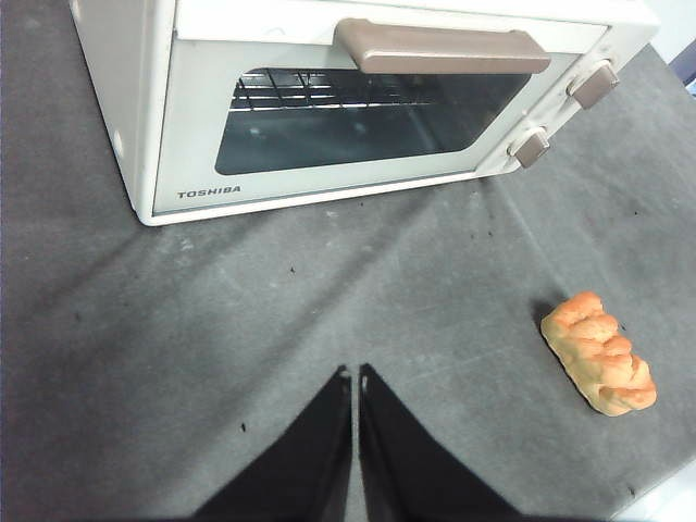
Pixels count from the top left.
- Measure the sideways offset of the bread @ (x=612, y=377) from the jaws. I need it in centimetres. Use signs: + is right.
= 20.5
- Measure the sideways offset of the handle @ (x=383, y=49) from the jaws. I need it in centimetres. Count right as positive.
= 1.2
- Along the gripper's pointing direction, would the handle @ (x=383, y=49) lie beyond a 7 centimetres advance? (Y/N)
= Y
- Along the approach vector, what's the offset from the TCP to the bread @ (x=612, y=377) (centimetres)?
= 22.4
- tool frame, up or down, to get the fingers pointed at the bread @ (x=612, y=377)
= down
